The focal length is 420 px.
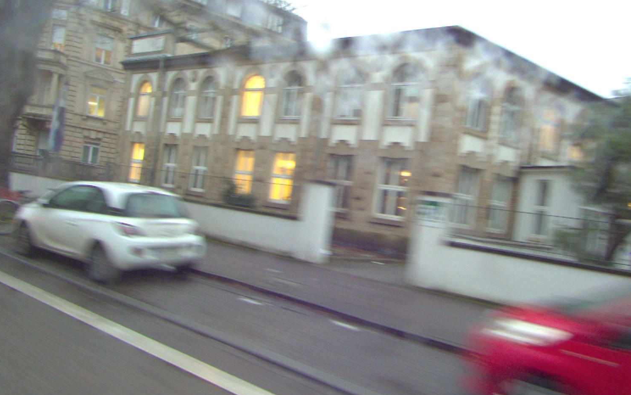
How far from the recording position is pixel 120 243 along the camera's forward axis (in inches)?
257

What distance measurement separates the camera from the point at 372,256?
38.6 feet

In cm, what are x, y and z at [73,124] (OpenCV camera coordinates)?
(-1797, -525, 3319)

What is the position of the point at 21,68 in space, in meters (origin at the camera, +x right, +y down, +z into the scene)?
(-7.19, -3.05, 11.11)

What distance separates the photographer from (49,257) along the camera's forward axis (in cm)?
805

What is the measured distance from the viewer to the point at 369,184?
1626cm

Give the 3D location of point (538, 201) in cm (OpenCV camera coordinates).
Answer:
(893, 14, 1601)

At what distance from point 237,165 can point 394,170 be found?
335 inches

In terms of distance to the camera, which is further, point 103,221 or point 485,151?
point 485,151

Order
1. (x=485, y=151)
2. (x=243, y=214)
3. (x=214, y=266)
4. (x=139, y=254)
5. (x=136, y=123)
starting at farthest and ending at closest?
(x=136, y=123) > (x=485, y=151) > (x=243, y=214) > (x=214, y=266) > (x=139, y=254)

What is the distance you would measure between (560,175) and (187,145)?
17.8 meters

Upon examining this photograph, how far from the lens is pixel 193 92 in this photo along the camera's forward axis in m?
22.9

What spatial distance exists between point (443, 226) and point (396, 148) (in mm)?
7783

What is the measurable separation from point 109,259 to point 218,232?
552cm

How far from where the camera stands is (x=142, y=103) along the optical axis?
85.0ft

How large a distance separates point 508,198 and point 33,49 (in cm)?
1663

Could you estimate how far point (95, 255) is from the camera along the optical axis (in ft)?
22.2

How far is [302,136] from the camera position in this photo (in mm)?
18396

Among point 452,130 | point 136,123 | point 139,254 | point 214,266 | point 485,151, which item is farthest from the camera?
point 136,123

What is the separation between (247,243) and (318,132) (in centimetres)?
779

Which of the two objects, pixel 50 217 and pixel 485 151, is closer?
pixel 50 217

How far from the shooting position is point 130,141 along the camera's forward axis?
2582 cm
